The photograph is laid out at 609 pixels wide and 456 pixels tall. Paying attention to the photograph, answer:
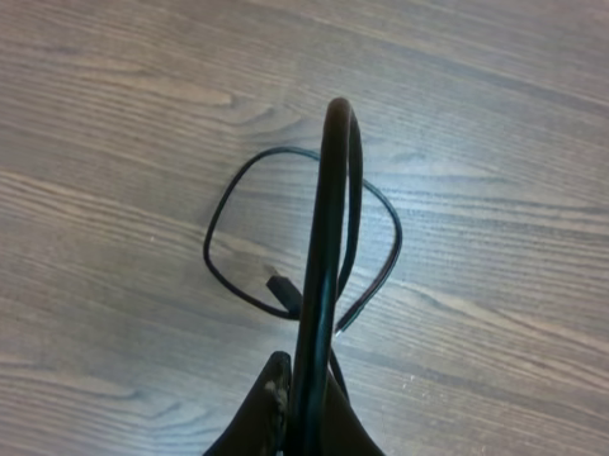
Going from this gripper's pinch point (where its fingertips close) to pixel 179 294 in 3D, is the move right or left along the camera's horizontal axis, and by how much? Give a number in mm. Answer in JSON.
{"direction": "left", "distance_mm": 112}

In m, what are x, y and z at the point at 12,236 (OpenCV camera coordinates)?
(-0.263, 0.007, 0.366)

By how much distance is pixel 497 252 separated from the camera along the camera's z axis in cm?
38.6

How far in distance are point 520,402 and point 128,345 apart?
371mm

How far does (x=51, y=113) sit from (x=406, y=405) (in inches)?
16.59

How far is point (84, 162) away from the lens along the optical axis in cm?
36.8

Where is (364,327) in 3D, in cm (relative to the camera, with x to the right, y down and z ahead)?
(5.6, 9.2, 38.2)

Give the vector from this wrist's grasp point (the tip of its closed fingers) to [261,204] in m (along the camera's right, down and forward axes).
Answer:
(-0.037, -0.055, 0.281)

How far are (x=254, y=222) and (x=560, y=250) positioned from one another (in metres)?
0.29

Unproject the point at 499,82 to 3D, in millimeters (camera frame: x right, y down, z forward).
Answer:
(182, -136, 384)

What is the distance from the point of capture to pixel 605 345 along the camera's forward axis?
39.2 centimetres

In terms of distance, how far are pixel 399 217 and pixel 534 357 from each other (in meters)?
0.19

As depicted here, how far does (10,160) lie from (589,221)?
538mm

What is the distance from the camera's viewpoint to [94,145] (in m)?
0.37

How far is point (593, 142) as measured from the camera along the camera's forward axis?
38.9 centimetres

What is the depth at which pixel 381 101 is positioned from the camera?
0.38 m

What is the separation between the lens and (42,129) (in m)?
0.37

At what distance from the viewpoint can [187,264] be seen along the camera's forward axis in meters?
0.37

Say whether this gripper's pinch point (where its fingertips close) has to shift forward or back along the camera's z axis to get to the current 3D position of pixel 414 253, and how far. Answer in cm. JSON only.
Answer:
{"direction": "forward", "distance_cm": 28.8}

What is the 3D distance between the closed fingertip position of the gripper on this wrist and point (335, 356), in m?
0.30

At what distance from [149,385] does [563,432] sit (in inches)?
15.53

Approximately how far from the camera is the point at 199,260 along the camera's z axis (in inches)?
14.71
